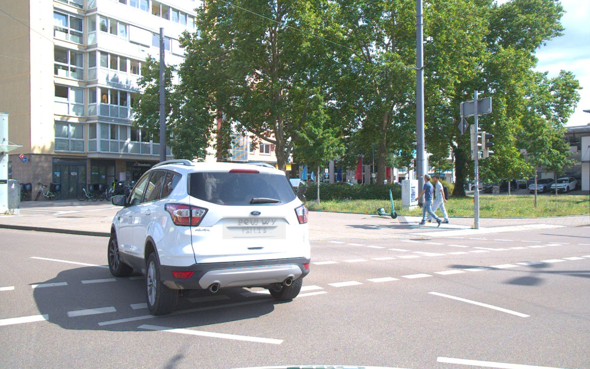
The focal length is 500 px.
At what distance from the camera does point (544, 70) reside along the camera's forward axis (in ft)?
133

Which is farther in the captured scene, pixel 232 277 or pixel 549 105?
pixel 549 105

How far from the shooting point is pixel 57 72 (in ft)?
122

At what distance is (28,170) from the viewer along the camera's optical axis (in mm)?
36286

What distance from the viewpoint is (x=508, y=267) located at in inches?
339

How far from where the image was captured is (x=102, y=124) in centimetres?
3951

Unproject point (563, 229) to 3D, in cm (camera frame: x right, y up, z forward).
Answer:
(860, -151, 1619)

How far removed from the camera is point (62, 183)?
3680 cm

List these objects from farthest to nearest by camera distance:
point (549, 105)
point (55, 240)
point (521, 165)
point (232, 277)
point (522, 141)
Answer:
point (521, 165)
point (549, 105)
point (522, 141)
point (55, 240)
point (232, 277)

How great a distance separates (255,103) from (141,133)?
13.7 m

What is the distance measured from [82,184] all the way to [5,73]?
10315mm

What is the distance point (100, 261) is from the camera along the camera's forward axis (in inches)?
368

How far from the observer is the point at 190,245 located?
15.8ft

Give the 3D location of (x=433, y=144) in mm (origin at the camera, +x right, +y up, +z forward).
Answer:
(12927, 3426, 47862)

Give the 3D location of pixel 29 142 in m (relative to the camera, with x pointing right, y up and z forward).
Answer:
(-19.66, 2.70, 36.02)

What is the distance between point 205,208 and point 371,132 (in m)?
36.3

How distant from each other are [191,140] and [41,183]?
14.2m

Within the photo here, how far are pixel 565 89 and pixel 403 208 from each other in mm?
25198

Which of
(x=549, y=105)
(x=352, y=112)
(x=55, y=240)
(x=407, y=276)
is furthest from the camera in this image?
(x=549, y=105)

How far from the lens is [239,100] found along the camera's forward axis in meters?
41.7

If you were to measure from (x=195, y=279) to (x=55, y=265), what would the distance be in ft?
17.7

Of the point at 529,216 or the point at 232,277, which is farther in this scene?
the point at 529,216

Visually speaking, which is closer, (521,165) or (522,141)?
(522,141)
